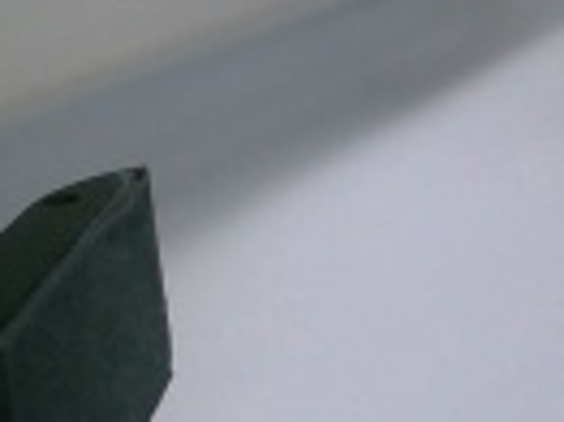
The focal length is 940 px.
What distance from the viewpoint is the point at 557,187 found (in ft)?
1.047

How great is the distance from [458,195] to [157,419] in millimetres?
127

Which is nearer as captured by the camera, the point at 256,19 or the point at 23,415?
the point at 23,415

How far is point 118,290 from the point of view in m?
0.099

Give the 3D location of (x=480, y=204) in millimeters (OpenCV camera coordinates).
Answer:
(65, -2, 302)

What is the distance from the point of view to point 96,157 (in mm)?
265

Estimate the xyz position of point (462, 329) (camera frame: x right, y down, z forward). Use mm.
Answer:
(53, 35, 268)

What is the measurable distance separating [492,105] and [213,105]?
106mm

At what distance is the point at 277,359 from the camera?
0.799 feet

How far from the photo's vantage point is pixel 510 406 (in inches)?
10.07

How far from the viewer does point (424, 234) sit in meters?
0.286

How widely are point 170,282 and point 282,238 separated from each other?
1.42 inches

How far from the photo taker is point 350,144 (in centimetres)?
30.0

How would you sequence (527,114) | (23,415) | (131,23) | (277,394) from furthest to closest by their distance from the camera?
1. (527,114)
2. (131,23)
3. (277,394)
4. (23,415)

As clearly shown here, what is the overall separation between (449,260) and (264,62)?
89mm

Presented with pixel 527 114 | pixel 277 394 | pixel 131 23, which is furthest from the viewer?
pixel 527 114

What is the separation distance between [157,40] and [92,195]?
184 millimetres

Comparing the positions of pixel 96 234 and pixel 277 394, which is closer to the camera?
pixel 96 234

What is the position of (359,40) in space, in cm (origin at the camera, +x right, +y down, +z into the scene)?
(2.8, -6.0, 33.2)

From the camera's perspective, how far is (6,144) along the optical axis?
25.8 cm

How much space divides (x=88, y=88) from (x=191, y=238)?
0.165 ft

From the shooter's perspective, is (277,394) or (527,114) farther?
(527,114)

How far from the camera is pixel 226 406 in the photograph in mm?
231
